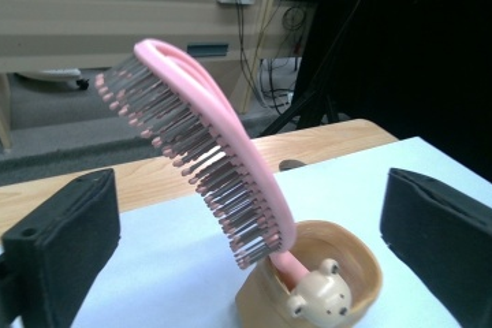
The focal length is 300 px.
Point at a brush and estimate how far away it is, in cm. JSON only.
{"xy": [161, 92], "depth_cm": 10.1}
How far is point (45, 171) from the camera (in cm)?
117.6
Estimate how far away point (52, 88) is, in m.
1.662
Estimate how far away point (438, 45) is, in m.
1.016
